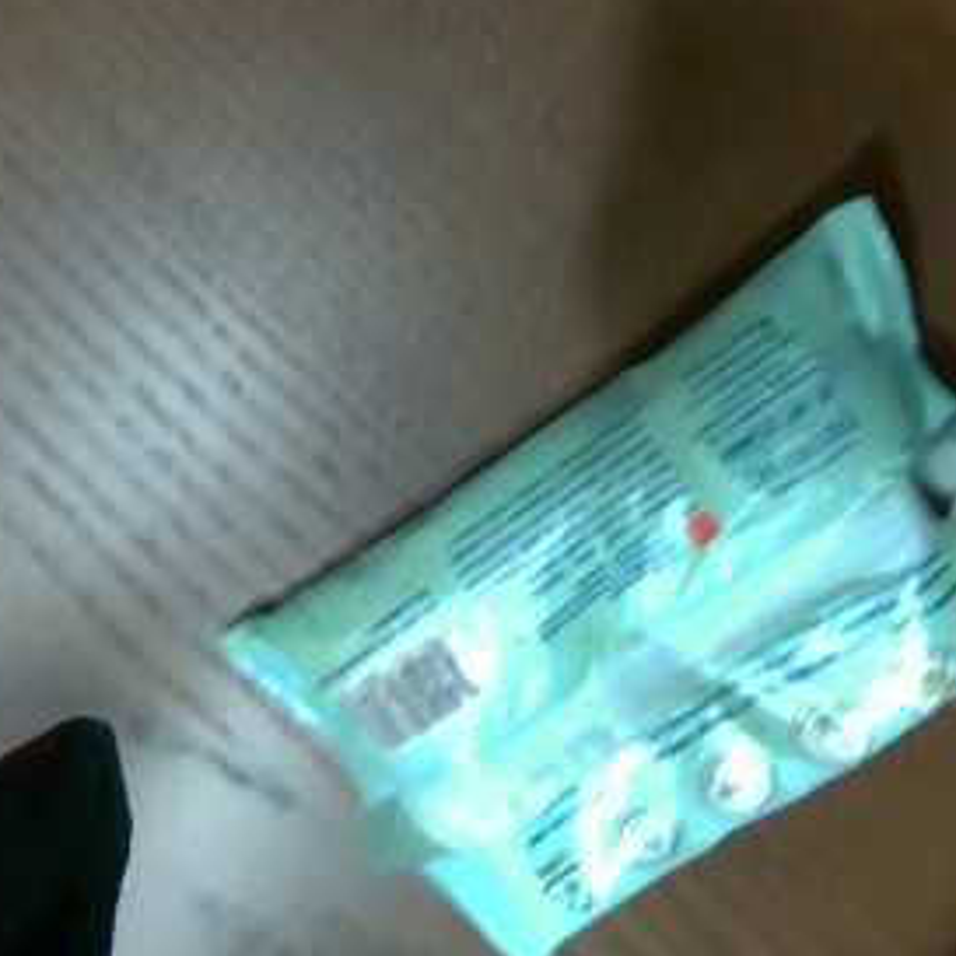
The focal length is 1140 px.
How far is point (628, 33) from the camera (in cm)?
18.4
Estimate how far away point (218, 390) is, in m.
0.198
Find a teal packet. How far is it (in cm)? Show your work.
Pixel: (740, 565)
Opposite edges: (547, 426), (803, 794)
Apparent span = sqrt((803 - 547)^2 + (794 - 426)^2) = 448 px
True span ≈ 7.5 cm
Depth = focal length * true span / apparent span = 1140 * 7.5 / 448 = 19.1 cm
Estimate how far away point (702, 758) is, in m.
0.191
